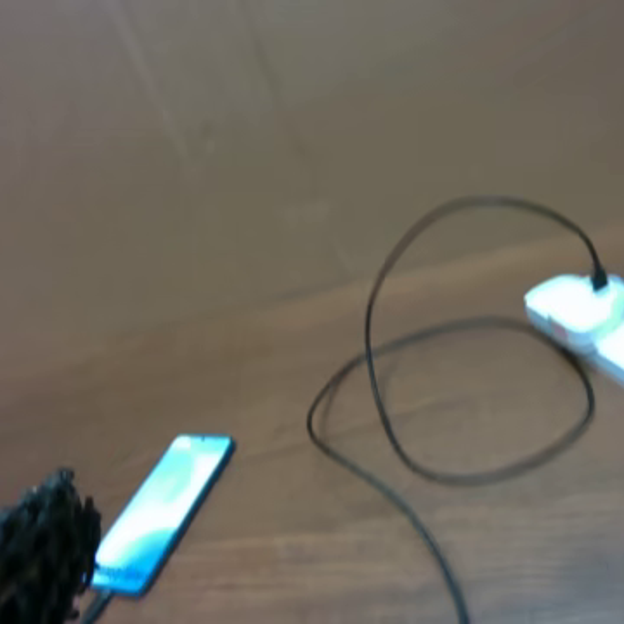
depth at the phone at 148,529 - 19.1 inches
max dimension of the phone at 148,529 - 6.1 inches
